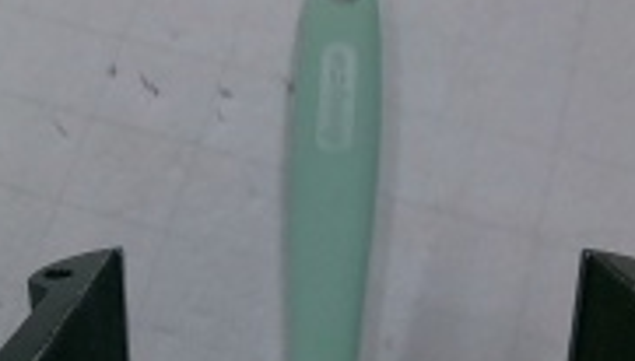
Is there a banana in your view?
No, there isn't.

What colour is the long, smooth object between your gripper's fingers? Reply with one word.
Green

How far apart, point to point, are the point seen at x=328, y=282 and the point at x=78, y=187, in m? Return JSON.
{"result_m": 0.055}

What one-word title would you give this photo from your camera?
Handle

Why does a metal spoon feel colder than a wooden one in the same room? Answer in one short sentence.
Metal conducts heat away from your hand faster than wood does.

